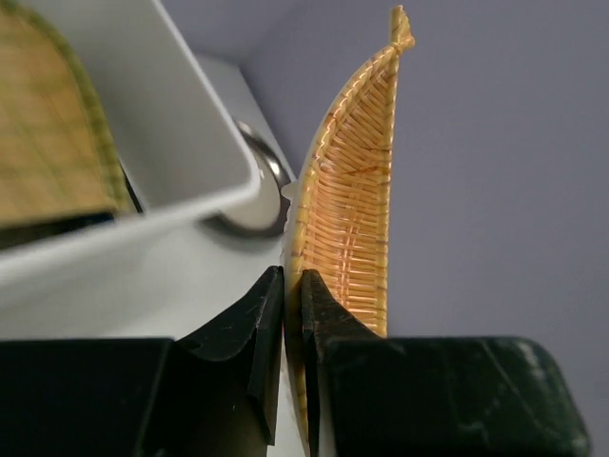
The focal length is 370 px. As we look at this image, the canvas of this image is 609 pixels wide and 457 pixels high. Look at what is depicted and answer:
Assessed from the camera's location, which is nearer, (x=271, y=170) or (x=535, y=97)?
(x=535, y=97)

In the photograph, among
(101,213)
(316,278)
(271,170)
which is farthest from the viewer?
(271,170)

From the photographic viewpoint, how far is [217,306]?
455 millimetres

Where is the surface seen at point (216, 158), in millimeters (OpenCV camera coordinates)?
(-89, -74, 365)

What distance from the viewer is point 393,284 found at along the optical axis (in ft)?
2.256

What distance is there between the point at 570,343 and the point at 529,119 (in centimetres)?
33.8

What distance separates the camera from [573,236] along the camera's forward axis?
52.4cm

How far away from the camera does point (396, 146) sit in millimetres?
640

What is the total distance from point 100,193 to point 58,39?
0.154 metres

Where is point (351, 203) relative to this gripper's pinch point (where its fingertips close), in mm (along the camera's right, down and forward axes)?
(30, -33, 51)

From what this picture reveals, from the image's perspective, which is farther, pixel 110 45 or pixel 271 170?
pixel 271 170

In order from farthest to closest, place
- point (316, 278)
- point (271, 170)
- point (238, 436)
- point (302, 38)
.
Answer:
point (302, 38) > point (271, 170) > point (316, 278) > point (238, 436)

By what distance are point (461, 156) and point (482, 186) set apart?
0.058 metres

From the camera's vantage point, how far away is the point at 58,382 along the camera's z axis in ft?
0.104

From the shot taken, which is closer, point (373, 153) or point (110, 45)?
point (373, 153)

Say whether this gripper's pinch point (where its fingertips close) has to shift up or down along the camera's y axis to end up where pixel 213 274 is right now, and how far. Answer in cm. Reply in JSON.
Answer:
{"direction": "down", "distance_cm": 3.6}

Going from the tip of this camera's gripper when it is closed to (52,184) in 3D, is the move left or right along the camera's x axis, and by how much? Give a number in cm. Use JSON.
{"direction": "left", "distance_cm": 17.8}

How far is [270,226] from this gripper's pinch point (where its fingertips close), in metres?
0.428

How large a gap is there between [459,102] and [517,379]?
62.4cm

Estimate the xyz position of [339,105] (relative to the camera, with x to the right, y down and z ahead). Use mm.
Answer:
(15, -58, 169)

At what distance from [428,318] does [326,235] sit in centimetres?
54.4

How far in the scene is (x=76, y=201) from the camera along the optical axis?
0.885ft

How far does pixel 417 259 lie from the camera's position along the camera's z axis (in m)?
0.656

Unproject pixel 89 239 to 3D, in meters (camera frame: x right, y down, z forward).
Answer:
(-0.120, 0.003, 0.204)

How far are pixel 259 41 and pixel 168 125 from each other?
0.448m

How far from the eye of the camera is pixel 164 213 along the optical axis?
9.84 inches

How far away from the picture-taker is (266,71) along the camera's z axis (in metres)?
0.751
